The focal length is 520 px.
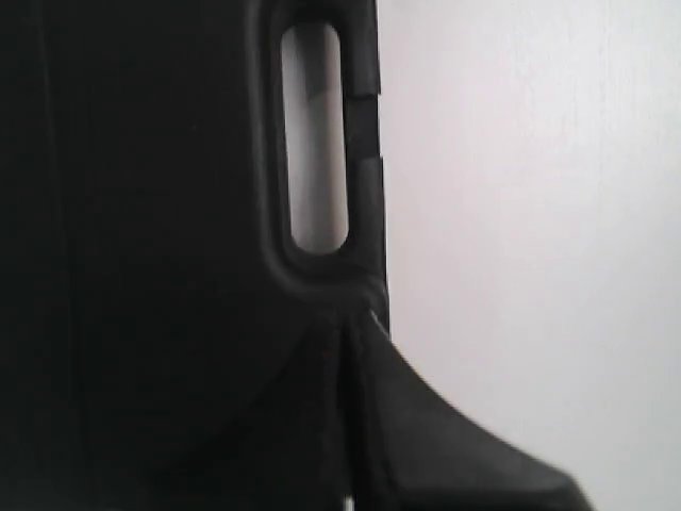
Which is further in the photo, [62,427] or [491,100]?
[491,100]

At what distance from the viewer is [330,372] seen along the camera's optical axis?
8.9 centimetres

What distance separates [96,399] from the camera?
185mm

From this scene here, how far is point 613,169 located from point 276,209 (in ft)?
0.532

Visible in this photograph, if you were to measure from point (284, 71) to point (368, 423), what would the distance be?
18.8 cm

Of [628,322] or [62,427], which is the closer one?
[62,427]

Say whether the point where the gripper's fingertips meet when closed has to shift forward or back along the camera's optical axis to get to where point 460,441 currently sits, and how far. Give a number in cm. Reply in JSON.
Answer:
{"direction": "back", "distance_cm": 5.3}

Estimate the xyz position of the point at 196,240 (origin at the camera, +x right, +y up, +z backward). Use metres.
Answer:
(-0.049, -0.003, -0.180)

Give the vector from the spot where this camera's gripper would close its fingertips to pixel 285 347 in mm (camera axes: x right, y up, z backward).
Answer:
(-20, -9, -65)

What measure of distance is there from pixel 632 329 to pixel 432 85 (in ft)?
0.492

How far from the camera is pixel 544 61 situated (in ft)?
0.775

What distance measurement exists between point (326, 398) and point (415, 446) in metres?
0.019

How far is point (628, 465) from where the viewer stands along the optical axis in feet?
0.856

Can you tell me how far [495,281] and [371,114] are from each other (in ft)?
0.342

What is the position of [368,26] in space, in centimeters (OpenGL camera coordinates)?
(1.1, 7.4, -19.1)

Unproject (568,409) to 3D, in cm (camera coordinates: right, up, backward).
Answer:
(11.1, -8.6, -25.6)

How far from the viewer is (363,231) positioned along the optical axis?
7.60 inches

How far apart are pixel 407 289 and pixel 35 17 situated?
178 millimetres

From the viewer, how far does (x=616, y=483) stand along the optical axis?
262mm

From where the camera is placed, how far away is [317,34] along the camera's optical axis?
0.230 meters

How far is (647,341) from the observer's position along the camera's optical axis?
0.831ft

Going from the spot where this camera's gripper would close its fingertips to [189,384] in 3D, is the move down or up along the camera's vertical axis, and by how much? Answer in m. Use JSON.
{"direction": "down", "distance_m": 0.022}

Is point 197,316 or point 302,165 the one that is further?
point 302,165

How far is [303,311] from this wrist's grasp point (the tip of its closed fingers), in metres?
0.065

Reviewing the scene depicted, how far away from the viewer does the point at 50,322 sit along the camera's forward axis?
18.1 cm
